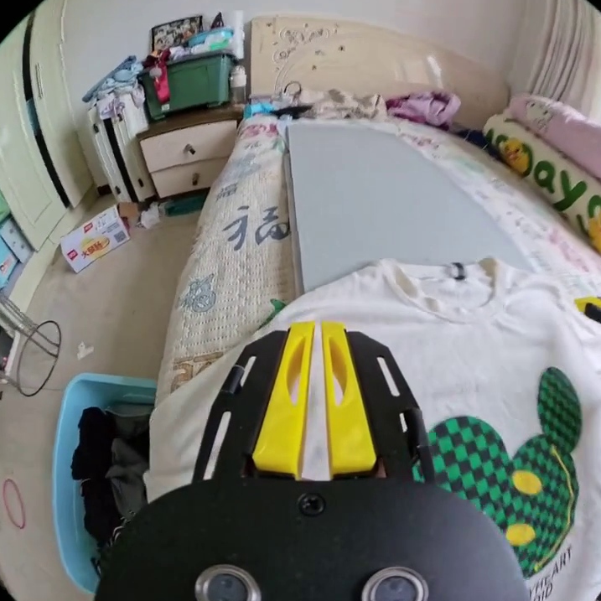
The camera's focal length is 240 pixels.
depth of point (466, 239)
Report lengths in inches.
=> 12.7
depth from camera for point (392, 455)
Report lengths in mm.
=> 56
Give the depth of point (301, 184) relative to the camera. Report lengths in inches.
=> 15.8
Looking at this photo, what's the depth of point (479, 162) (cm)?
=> 71.4
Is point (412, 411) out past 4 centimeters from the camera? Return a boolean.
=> True
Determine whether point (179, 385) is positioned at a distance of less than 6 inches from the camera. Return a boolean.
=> False
